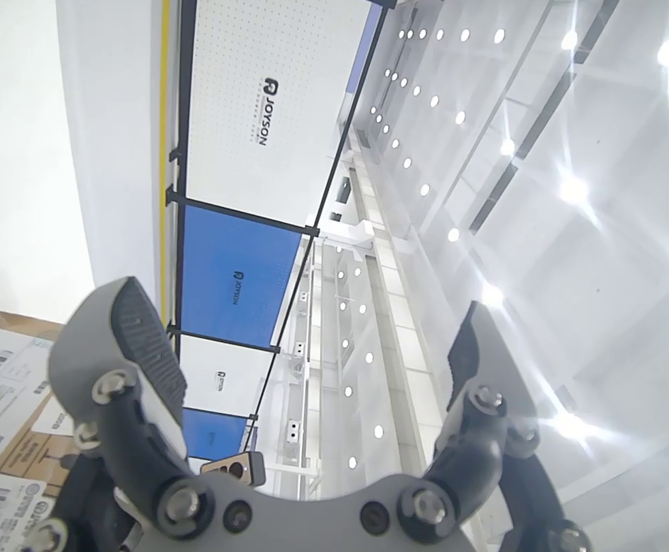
the spot at (544, 110)–the spot at (567, 416) distance (feet) = 14.7
line length the spot at (107, 433) to the spot at (578, 189) (feet) = 19.2
point-to-point distance the spot at (234, 110)–the spot at (77, 498) (feet) = 7.7
